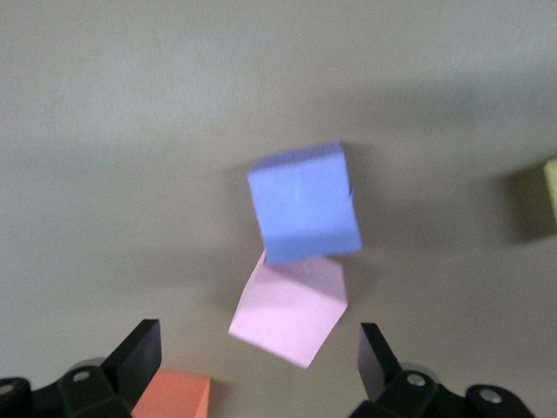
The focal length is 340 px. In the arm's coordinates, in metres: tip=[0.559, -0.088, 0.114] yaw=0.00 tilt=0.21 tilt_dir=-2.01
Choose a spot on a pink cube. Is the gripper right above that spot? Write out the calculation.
Pink cube: pixel (289, 309)
Going straight down, the gripper lands at: (273, 281)
Offset right in the image ≈ 0.010 m
Offset up in the image ≈ -0.020 m
Image right, in the arm's axes = (cos(yaw), sin(yaw)) = (cos(0.00), sin(0.00)) = (1.000, 0.000)
Image up, in the arm's axes = (-sin(yaw), cos(yaw)) = (0.000, 1.000)
Move = offset right × image right + offset up × image up = 0.010 × (1.000, 0.000) + (-0.020) × (0.000, 1.000) = (0.010, -0.020) m
New position = tip + move = (0.559, -0.088) + (0.010, -0.020) = (0.569, -0.108) m
Length of the move = √(0.010² + (-0.020)²) = 0.022 m
Lined up (within 0.02 m)? 0.022 ≥ 0.02, so no
